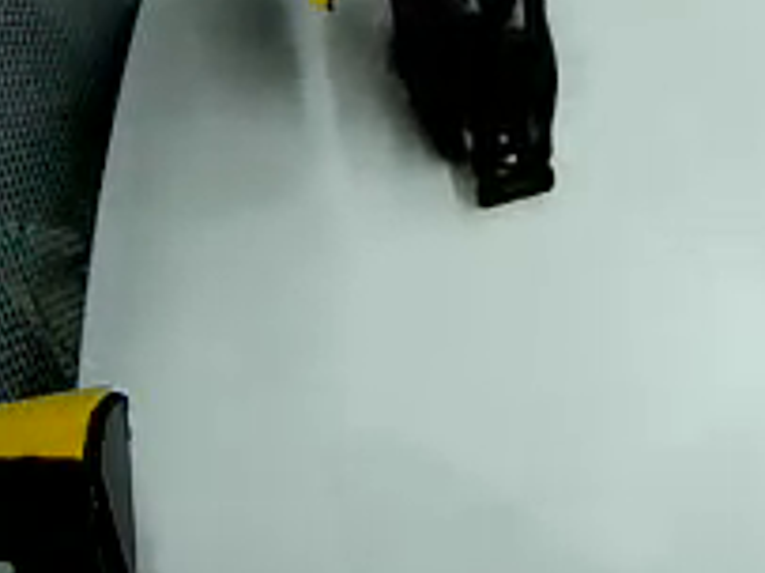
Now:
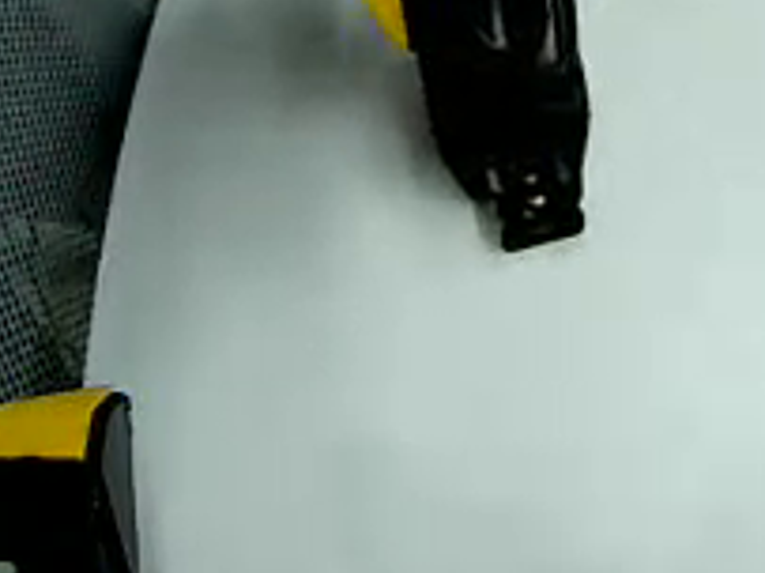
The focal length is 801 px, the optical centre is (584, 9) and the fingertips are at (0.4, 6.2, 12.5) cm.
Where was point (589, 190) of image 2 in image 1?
[559, 150]
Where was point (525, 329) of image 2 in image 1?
[502, 304]
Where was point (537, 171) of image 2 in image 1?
[509, 132]
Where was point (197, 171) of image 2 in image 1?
[185, 153]
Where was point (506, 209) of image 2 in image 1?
[481, 167]
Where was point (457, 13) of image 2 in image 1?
out of view
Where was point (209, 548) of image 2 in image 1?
[201, 543]
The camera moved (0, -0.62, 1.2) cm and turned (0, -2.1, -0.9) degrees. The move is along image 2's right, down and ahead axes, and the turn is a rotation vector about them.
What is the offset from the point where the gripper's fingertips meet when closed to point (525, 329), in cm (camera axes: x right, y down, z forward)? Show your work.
Same point in image 1: (502, 304)
Lens distortion: too large to triangulate
Depth ≈ 19.3 cm
Right of the camera ≈ -1.5 cm
Down from the camera ≈ 8.2 cm
Offset = (right, down, depth) − fingertips = (-1.5, 8.2, 19.3) − (0.4, 6.2, 12.5) = (-1.9, 2.0, 6.8) cm
If I closed now, would that point be between the fingertips? no
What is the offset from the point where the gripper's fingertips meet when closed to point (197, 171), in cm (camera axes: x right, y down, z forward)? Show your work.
Same point in image 1: (185, 153)
Lens distortion: too large to triangulate
Depth ≈ 23.4 cm
Right of the camera ≈ -12.5 cm
Down from the camera ≈ 5.2 cm
Offset = (right, down, depth) − fingertips = (-12.5, 5.2, 23.4) − (0.4, 6.2, 12.5) = (-12.9, -1.0, 10.9) cm
If I closed now, would that point be between the fingertips? no
